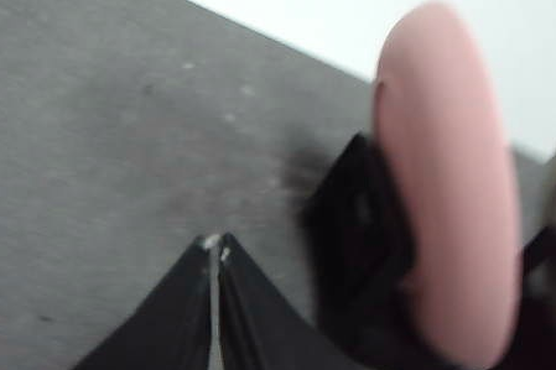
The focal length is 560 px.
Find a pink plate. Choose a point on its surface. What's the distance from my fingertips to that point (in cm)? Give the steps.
Where the fingertips would meet: pixel (219, 252), depth ≈ 12.3 cm
Pink plate: pixel (437, 129), depth ≈ 25.2 cm
Ahead = object depth - fingertip depth = 25.2 - 12.3 = 12.9 cm
Right of the fingertips ≈ 9.8 cm
Down from the fingertips ≈ -2.5 cm
Total distance = sqrt(ahead^2 + right^2 + down^2) = sqrt(12.9^2 + 9.8^2 + (-2.5)^2) = 16.4 cm
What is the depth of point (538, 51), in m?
0.742
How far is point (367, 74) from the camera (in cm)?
77.2
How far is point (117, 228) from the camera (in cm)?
32.0
